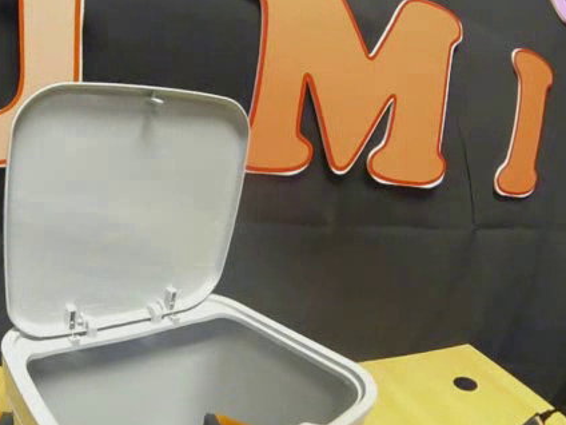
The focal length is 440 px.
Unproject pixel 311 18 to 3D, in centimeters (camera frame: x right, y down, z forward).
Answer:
(5.9, -27.7, 50.7)

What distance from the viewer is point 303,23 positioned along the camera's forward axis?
1.657ft

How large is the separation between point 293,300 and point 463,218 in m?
0.359

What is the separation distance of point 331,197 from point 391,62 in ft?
0.774

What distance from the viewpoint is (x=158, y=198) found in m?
0.323

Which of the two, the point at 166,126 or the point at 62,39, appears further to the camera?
the point at 62,39

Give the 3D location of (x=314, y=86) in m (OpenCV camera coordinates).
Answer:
(0.051, -0.180, 0.537)

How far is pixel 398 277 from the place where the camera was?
28.56 inches

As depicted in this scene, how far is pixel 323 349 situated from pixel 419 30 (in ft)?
1.720

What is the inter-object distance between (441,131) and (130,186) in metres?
0.521

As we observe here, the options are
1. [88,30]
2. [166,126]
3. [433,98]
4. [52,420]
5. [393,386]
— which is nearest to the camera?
[52,420]

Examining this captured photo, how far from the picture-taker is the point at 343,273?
26.47 inches

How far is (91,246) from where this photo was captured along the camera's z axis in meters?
0.290

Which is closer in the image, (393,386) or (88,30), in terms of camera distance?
(88,30)

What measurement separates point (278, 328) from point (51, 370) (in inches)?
7.71

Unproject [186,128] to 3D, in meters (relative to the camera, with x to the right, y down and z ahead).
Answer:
(-0.071, -0.073, 0.318)

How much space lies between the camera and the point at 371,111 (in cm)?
58.1

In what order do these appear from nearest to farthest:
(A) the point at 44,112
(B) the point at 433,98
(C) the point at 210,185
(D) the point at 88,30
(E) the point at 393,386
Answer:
(A) the point at 44,112 → (C) the point at 210,185 → (D) the point at 88,30 → (B) the point at 433,98 → (E) the point at 393,386

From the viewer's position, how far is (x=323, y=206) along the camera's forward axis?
61.0 centimetres

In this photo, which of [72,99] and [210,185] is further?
[210,185]

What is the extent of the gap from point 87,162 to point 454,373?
834 millimetres

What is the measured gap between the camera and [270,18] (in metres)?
0.487

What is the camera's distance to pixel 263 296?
628 mm
